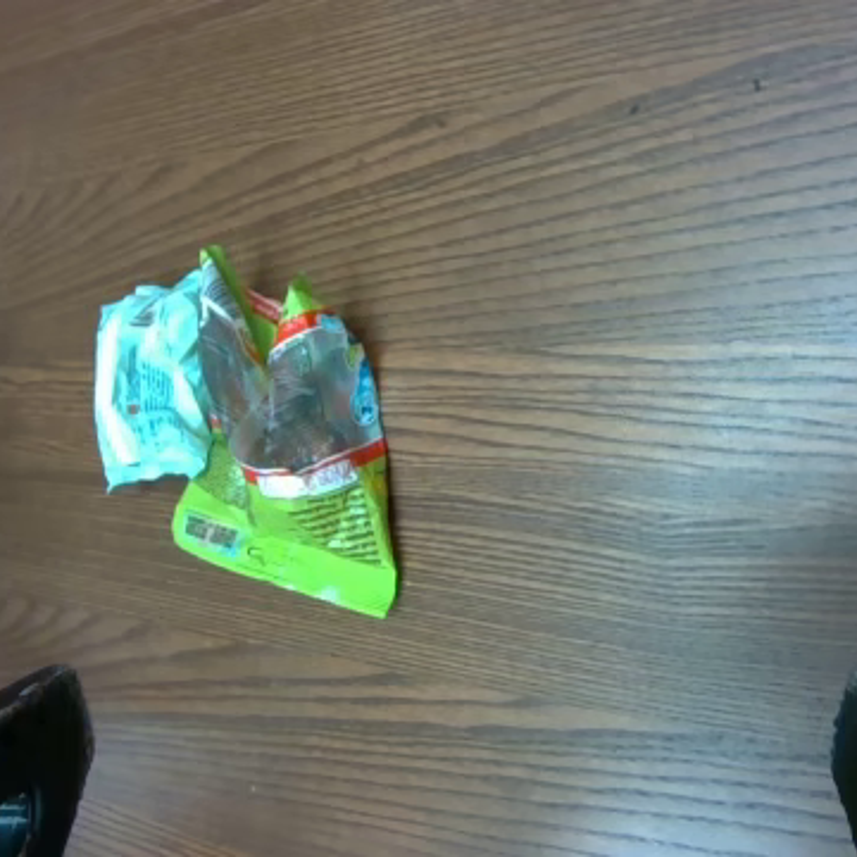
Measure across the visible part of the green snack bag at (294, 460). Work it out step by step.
True size ~ 15.3 cm
Endpoints: (281, 583), (312, 299)
Apparent size = sqrt((312 - 281)**2 + (583 - 299)**2) = 286 px
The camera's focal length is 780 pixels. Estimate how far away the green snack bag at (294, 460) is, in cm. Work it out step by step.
Distance from the camera = focal length * true size / apparent size = 780 * 15.3 / 286 = 41.7 cm
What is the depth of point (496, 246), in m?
0.37
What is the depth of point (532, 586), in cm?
36.4
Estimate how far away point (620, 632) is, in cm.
34.5
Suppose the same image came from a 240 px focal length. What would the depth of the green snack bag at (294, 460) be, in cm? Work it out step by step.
Distance from the camera = focal length * true size / apparent size = 240 * 15.3 / 286 = 12.8 cm
